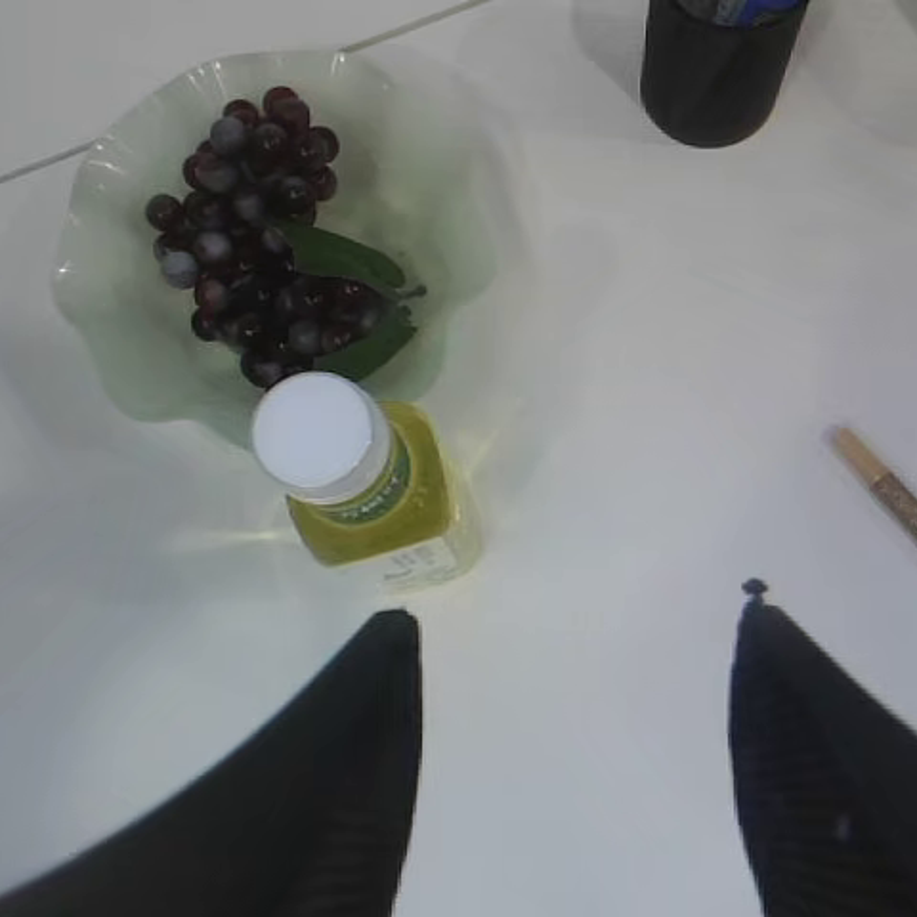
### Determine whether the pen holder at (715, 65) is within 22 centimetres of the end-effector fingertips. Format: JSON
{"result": false}

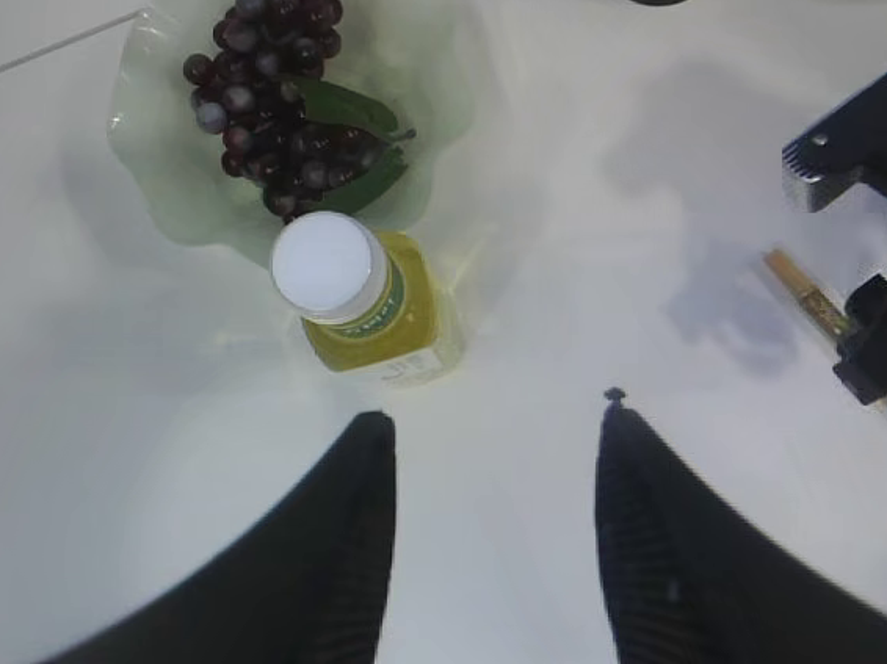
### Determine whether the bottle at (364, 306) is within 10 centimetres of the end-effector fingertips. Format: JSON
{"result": false}

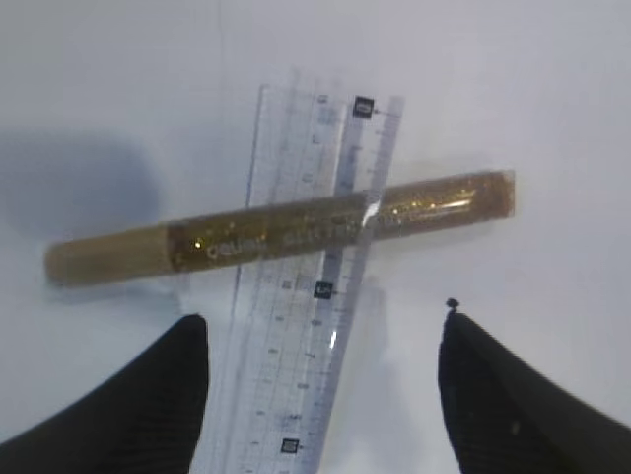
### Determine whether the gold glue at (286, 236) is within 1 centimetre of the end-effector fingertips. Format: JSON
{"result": false}

